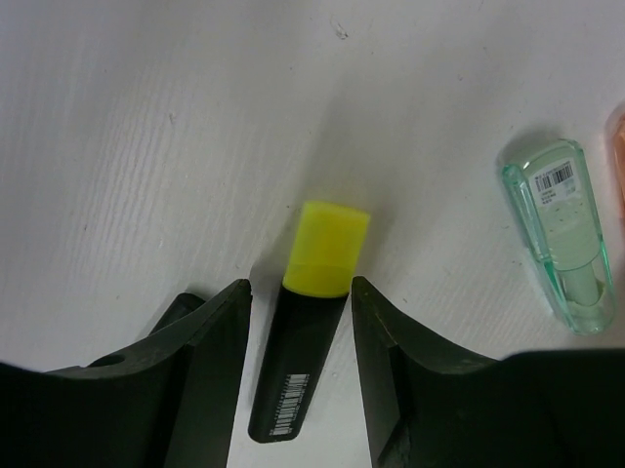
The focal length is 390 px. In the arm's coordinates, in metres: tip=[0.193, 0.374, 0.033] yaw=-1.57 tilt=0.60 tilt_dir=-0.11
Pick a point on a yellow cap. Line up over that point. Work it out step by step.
Yellow cap: pixel (326, 250)
Where the gripper would land: (300, 286)
Error right in the picture: about 0.009 m
Error up in the picture: about 0.018 m
Picture right, in the arm's axes = (cos(yaw), sin(yaw)) = (cos(-1.57), sin(-1.57)) = (0.001, -1.000)
Picture up, in the arm's axes = (-sin(yaw), cos(yaw)) = (1.000, 0.001)
Move = error right * picture right + error up * picture up = 0.009 * (0.001, -1.000) + 0.018 * (1.000, 0.001) = (0.018, -0.009) m
New position = tip + move = (0.193, 0.374) + (0.018, -0.009) = (0.211, 0.365) m
Length of the move = sqrt(0.018^2 + (-0.009)^2) = 0.02012 m
Lined up before the move (within 0.02 m)? 0.02012 >= 0.02, so no
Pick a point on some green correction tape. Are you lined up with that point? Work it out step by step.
Green correction tape: pixel (562, 239)
Where the gripper would land: (300, 286)
Error right in the picture: about 0.097 m
Error up in the picture: about 0.019 m
Picture right, in the arm's axes = (cos(yaw), sin(yaw)) = (cos(-1.57), sin(-1.57)) = (0.001, -1.000)
Picture up, in the arm's axes = (-sin(yaw), cos(yaw)) = (1.000, 0.001)
Move = error right * picture right + error up * picture up = 0.097 * (0.001, -1.000) + 0.019 * (1.000, 0.001) = (0.019, -0.097) m
New position = tip + move = (0.193, 0.374) + (0.019, -0.097) = (0.212, 0.277) m
Length of the move = sqrt(0.019^2 + (-0.097)^2) = 0.099 m
Lined up (within 0.02 m)? 0.099 >= 0.02, so no
